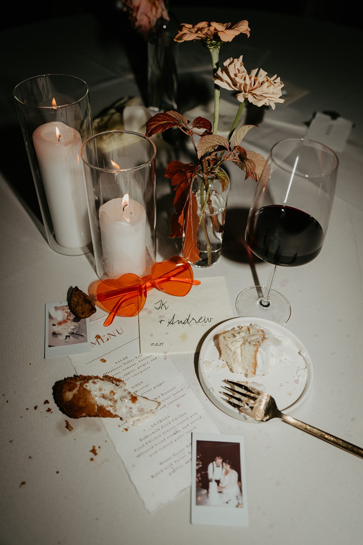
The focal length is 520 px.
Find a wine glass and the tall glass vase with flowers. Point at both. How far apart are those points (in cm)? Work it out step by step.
Wine glass: pixel (288, 218), depth ~ 61.8 cm
Tall glass vase with flowers: pixel (211, 140), depth ~ 58.3 cm
Offset in the image plane ~ 12.6 cm
Depth offset = 61.8 - 58.3 = 3.5 cm
Straight-line distance = sqrt(offset in the image plane**2 + depth offset**2) = sqrt(12.6**2 + 3.5**2) = 13.1 cm
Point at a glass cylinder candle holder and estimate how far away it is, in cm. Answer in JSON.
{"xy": [57, 154], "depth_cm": 66.6}
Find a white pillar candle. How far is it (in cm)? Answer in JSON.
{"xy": [63, 182], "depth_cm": 69.3}
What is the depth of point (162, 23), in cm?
90.3
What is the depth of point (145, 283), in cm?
70.0
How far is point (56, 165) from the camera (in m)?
0.675
